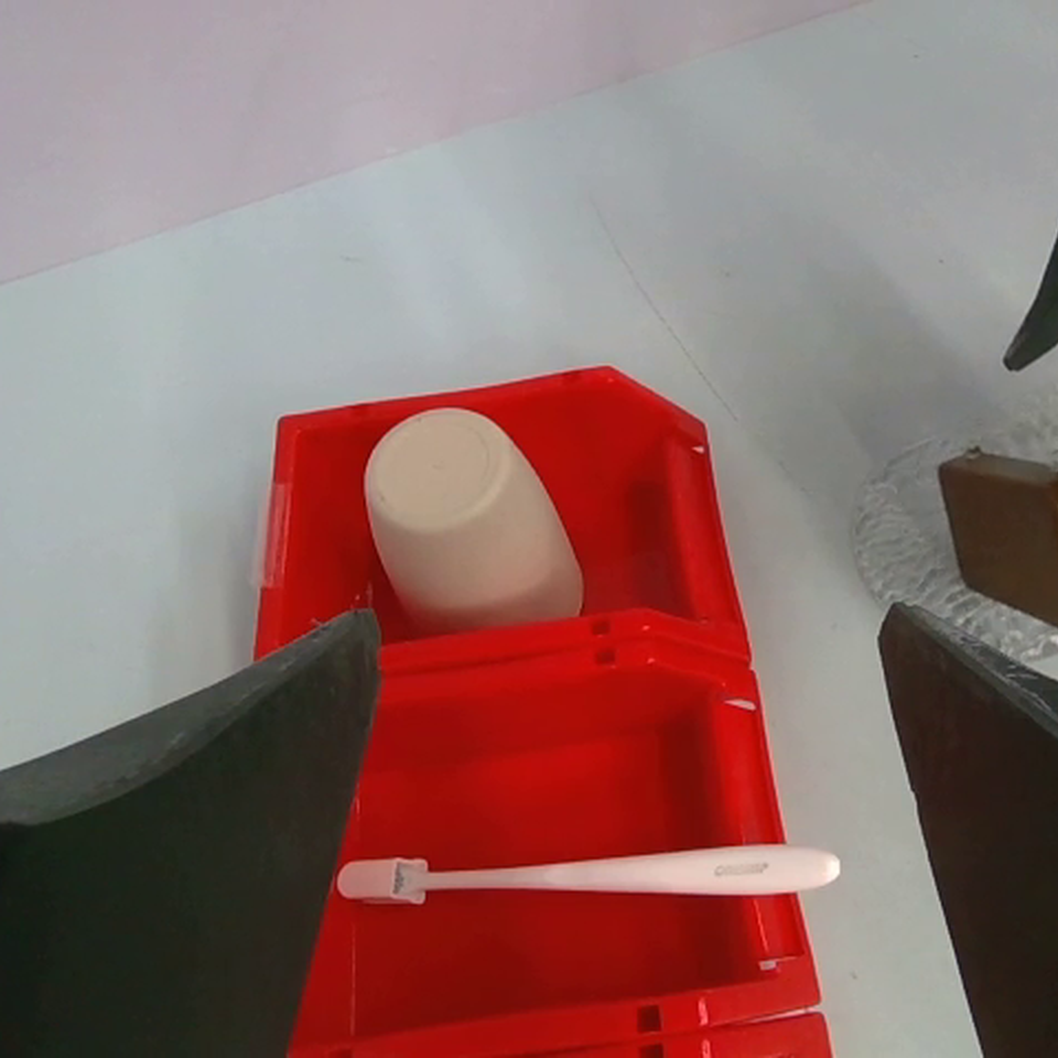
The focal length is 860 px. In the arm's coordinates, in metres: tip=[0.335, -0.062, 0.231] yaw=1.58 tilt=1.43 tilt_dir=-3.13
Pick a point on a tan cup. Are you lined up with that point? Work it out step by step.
Tan cup: pixel (468, 530)
Where the gripper would land, going straight down: (684, 867)
Offset right in the picture ~ -0.074 m
Offset up in the picture ~ 0.106 m
Picture right, in the arm's axes = (cos(yaw), sin(yaw)) = (cos(1.58), sin(1.58)) = (-0.009, 1.000)
Picture up, in the arm's axes = (-sin(yaw), cos(yaw)) = (-1.000, -0.009)
Move = offset right * picture right + offset up * picture up = -0.074 * (-0.009, 1.000) + 0.106 * (-1.000, -0.009) = (-0.105, -0.075) m
Target = tip + move = (0.335, -0.062) + (-0.105, -0.075) = (0.230, -0.137) m
Distance to move = sqrt((-0.105)**2 + (-0.075)**2) = 0.129 m
Lined up (within 0.02 m)? 0.129 >= 0.02, so no
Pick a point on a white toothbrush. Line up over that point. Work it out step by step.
White toothbrush: pixel (748, 869)
Where the gripper would land, going straight down: (684, 867)
Offset right in the picture ~ 0.022 m
Offset up in the picture ~ -0.011 m
Picture right, in the arm's axes = (cos(yaw), sin(yaw)) = (cos(1.58), sin(1.58)) = (-0.009, 1.000)
Picture up, in the arm's axes = (-sin(yaw), cos(yaw)) = (-1.000, -0.009)
Move = offset right * picture right + offset up * picture up = 0.022 * (-0.009, 1.000) + (-0.011) * (-1.000, -0.009) = (0.011, 0.022) m
Target = tip + move = (0.335, -0.062) + (0.011, 0.022) = (0.346, -0.040) m
Distance to move = sqrt(0.011**2 + 0.022**2) = 0.025 m
Already lined up (within 0.02 m)? 0.025 >= 0.02, so no
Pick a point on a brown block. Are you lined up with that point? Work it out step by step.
Brown block: pixel (1026, 519)
Where the gripper would land, going straight down: (684, 867)
Offset right in the picture ~ 0.134 m
Offset up in the picture ~ 0.108 m
Picture right, in the arm's axes = (cos(yaw), sin(yaw)) = (cos(1.58), sin(1.58)) = (-0.009, 1.000)
Picture up, in the arm's axes = (-sin(yaw), cos(yaw)) = (-1.000, -0.009)
Move = offset right * picture right + offset up * picture up = 0.134 * (-0.009, 1.000) + 0.108 * (-1.000, -0.009) = (-0.109, 0.133) m
Target = tip + move = (0.335, -0.062) + (-0.109, 0.133) = (0.226, 0.071) m
Distance to move = sqrt((-0.109)**2 + 0.133**2) = 0.172 m
Lined up (within 0.02 m)? 0.172 >= 0.02, so no
